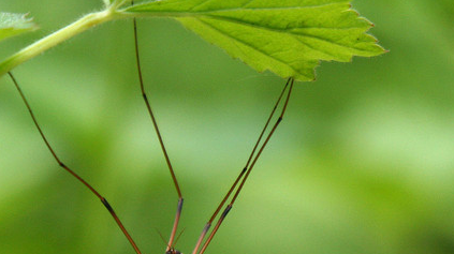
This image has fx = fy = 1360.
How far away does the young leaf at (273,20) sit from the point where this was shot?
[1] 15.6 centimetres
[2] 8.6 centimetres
1

